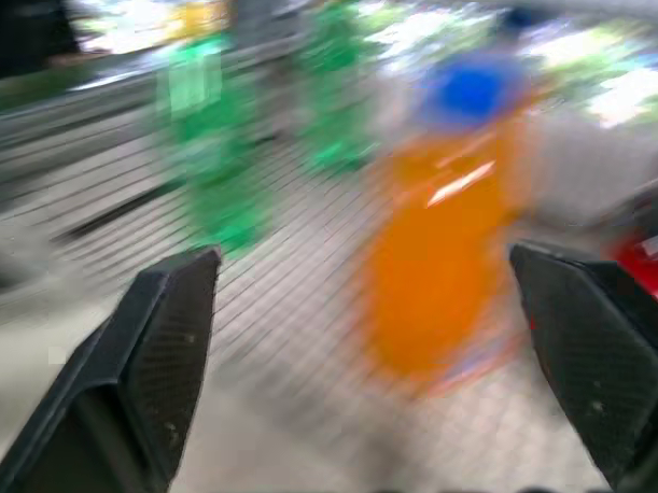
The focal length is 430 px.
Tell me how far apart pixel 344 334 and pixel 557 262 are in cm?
18.1

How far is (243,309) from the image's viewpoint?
10.46 inches

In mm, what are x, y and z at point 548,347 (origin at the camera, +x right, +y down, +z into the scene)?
(45, 21, 88)

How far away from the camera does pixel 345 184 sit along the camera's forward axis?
396 millimetres

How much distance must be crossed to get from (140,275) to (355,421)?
16.5cm

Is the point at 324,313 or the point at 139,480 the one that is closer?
the point at 139,480

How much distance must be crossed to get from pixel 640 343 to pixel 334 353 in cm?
19.0

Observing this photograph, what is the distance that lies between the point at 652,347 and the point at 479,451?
0.545ft

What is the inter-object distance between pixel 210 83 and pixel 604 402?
0.243 meters

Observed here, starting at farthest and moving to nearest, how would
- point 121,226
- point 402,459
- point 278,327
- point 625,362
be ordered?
point 121,226, point 278,327, point 402,459, point 625,362

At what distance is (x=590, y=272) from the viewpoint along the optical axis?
7.5 centimetres

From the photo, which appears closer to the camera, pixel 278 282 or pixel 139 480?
pixel 139 480

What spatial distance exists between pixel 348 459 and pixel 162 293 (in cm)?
15.8

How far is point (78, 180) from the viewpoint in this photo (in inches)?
15.01

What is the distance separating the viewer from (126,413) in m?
0.060

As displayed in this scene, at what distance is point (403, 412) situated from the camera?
21.5cm

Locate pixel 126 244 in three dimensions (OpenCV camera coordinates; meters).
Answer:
(-0.148, -0.001, 0.307)

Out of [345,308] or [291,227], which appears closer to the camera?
[345,308]

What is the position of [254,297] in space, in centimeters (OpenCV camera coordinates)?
(-4.8, 3.3, 27.5)

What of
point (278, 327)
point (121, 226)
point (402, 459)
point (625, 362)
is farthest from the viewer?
point (121, 226)

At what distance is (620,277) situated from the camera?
0.074 meters

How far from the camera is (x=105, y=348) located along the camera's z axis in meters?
0.062

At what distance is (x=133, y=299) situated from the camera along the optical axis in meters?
0.069
